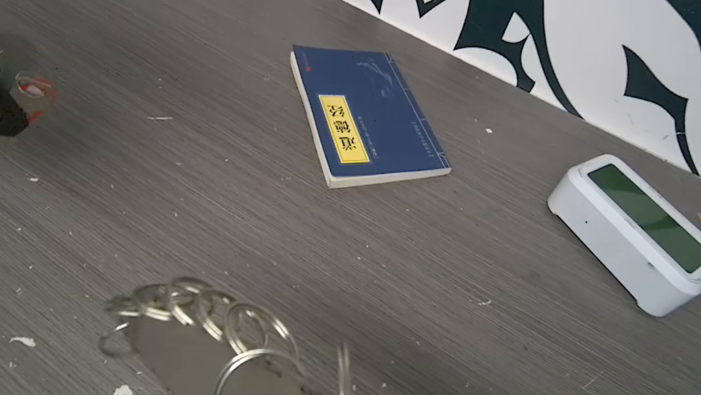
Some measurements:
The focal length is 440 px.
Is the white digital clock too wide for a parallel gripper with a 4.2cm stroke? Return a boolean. true
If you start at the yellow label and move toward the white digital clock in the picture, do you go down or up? down
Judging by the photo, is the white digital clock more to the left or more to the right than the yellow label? right
